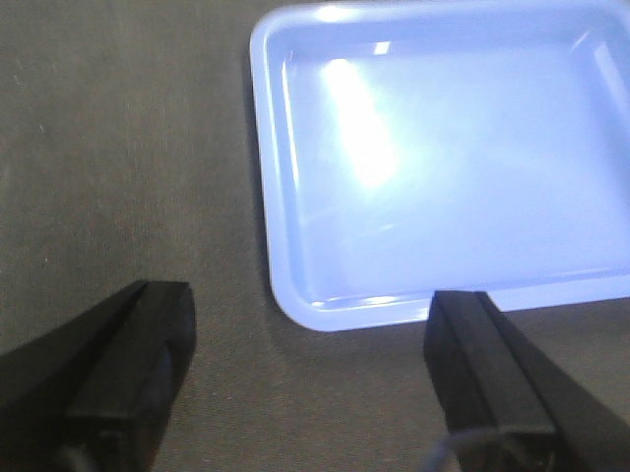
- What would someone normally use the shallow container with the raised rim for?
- holding or carrying small items
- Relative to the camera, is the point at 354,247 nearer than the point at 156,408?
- nope
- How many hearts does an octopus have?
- An octopus has three hearts.
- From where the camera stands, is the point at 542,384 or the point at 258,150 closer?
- the point at 542,384
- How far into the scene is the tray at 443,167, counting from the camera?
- approximately 37.9 cm
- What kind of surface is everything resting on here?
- a dark, brownish flat surface
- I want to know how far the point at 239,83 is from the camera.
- approximately 40.3 cm
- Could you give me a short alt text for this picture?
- Empty pale blue tray near two dark gripper fingers
